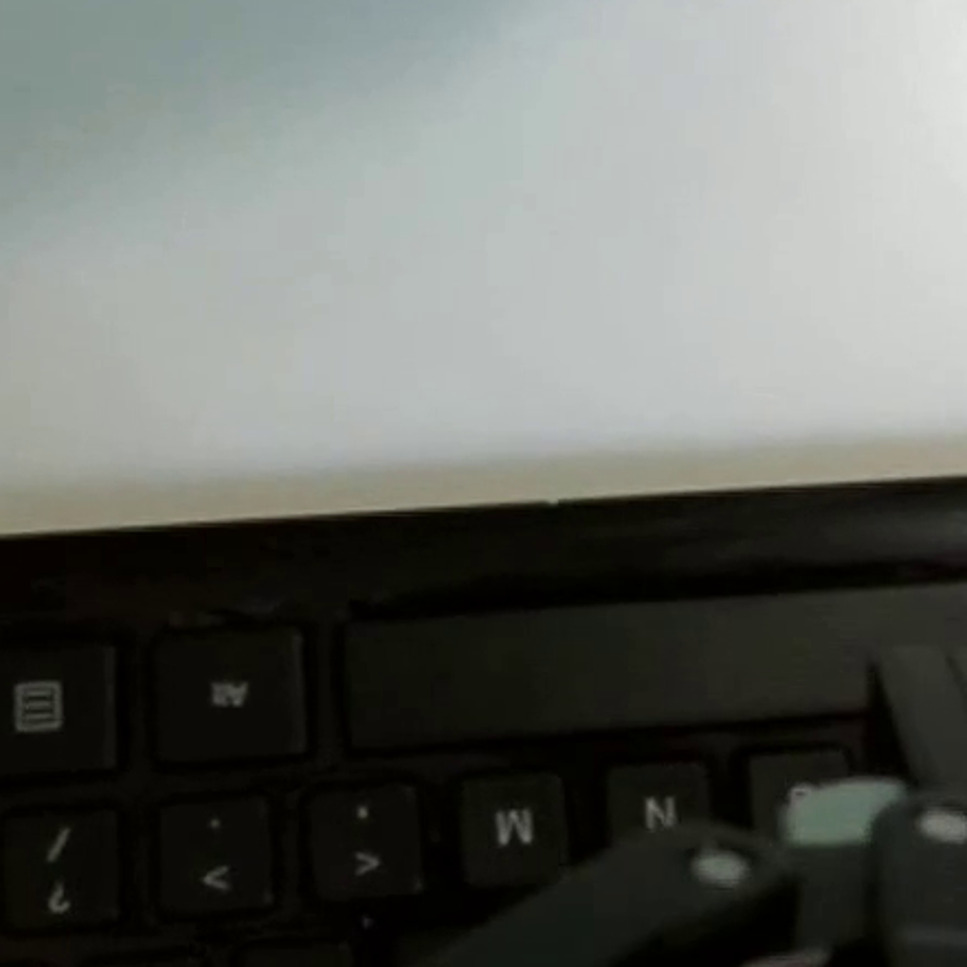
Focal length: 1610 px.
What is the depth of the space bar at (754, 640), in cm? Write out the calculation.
Actual span ≈ 1.7 cm
Endpoints: (751, 597), (760, 720)
Apparent span = √((760 - 751)² + (720 - 597)²) = 123 px
Depth = focal length · actual span / apparent span = 1610 · 1.7 / 123 = 22.3 cm
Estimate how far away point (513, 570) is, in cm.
22.0
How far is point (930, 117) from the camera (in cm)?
24.9
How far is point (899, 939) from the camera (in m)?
0.106
